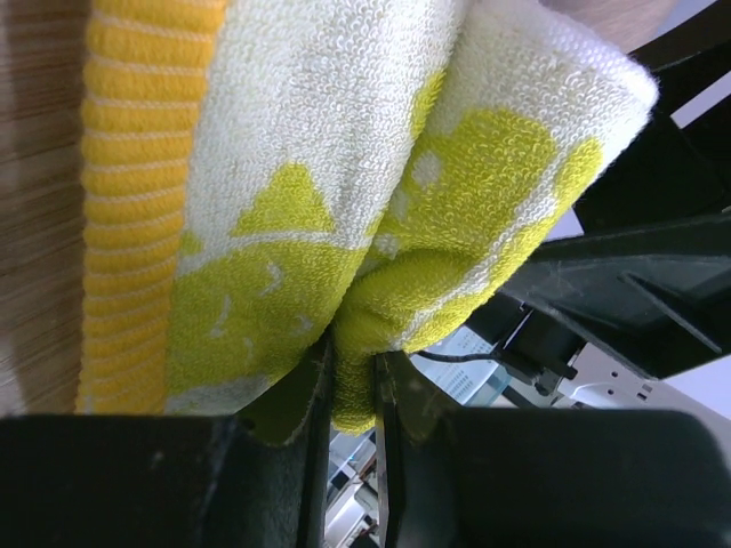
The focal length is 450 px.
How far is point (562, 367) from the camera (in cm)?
45.8
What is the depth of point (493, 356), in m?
0.51
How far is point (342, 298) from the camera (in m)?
0.13
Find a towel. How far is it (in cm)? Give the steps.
Location: (305, 166)
Opposite edges: (85, 208), (557, 218)
Size in pixels = sqrt((557 - 85)**2 + (218 - 208)**2) = 472 px
True size ~ 10.0 cm
Distance from the camera = focal length * true size / size in pixels = 450 * 10.0 / 472 = 9.5 cm
